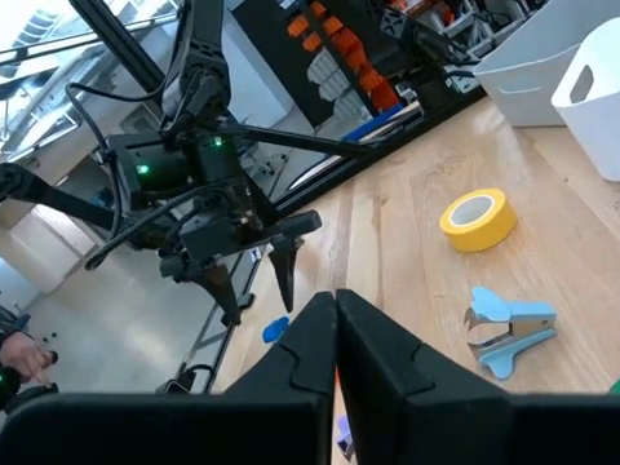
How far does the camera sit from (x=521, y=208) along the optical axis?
0.390m

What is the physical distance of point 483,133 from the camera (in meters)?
0.551

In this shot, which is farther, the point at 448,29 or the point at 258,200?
the point at 448,29

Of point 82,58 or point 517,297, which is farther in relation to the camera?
point 82,58

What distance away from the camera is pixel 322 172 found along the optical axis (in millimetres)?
793

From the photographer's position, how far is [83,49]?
13.703 ft

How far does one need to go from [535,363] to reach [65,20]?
465.4 centimetres

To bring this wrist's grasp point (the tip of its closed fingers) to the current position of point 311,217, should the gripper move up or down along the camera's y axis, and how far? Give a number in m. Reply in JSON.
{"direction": "up", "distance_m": 0.034}

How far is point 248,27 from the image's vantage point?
14.183 ft

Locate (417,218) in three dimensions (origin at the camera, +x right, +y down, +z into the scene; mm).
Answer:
(125, -16, 493)

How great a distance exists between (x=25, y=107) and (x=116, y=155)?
476.7cm

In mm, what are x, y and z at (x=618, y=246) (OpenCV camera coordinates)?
(212, 9, 295)

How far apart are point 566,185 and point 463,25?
6.591ft

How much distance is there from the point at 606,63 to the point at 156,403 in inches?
18.12

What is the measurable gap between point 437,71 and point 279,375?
671mm

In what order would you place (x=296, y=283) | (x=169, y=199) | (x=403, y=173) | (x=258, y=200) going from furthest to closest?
(x=258, y=200) → (x=403, y=173) → (x=296, y=283) → (x=169, y=199)

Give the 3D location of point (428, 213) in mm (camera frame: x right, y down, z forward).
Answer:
(135, -22, 486)

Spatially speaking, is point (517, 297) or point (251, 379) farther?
point (517, 297)

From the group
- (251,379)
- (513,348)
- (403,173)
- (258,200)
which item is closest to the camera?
(251,379)

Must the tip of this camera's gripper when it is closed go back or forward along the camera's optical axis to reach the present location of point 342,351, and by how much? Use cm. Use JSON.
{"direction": "back", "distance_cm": 2.2}

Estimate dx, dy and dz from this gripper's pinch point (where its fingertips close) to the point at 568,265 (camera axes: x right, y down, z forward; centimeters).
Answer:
(18.1, 0.5, 19.8)

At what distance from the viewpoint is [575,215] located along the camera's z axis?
1.121 ft

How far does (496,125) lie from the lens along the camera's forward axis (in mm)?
547

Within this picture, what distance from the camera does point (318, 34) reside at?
264.2 centimetres

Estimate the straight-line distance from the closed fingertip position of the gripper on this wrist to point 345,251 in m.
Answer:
0.438

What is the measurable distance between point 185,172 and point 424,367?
385mm

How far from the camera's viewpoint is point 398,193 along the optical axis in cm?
57.7
